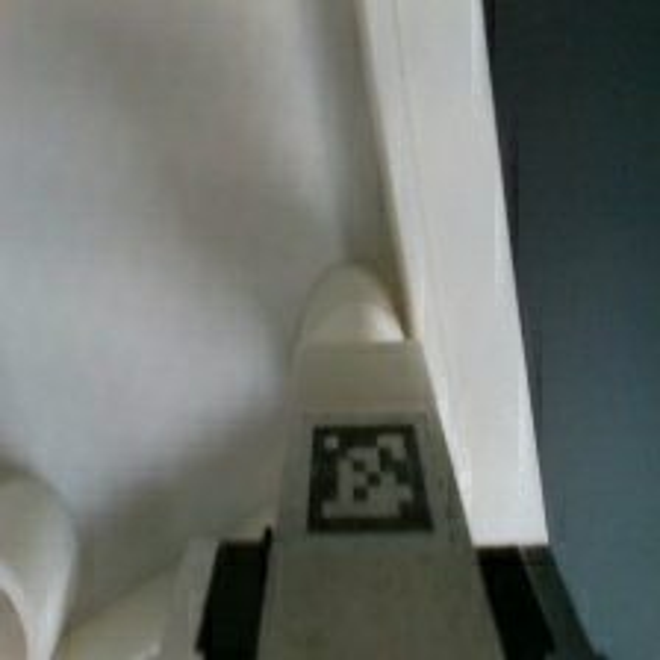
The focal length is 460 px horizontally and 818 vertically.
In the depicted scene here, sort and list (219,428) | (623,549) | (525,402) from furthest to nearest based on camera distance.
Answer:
(623,549)
(219,428)
(525,402)

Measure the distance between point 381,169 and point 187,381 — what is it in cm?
7.1

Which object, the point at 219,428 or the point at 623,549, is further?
the point at 623,549

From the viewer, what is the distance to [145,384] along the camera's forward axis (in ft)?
0.48

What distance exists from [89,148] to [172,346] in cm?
4.0

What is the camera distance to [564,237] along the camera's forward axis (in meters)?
0.15

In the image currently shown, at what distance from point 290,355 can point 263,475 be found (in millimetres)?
25

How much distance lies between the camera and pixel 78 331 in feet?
0.47

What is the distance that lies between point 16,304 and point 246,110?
78 mm

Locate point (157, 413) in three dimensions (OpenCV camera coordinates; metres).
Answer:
(-0.057, 0.016, 0.149)

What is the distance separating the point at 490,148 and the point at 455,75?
0.046ft

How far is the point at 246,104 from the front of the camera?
136mm

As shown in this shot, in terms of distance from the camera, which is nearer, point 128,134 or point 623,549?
point 128,134

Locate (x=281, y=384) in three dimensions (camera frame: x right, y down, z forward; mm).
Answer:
(-17, 11, 150)

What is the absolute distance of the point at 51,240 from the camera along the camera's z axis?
5.47 inches

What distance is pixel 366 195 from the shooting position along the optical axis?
0.465ft

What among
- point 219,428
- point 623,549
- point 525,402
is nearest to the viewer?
point 525,402

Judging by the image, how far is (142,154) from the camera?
0.14 m

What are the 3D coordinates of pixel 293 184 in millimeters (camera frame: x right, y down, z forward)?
(-13, -24, 140)

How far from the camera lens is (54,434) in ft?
0.48

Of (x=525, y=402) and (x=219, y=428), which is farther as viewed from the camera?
(x=219, y=428)

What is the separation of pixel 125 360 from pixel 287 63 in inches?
2.83

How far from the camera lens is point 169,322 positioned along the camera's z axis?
145 millimetres
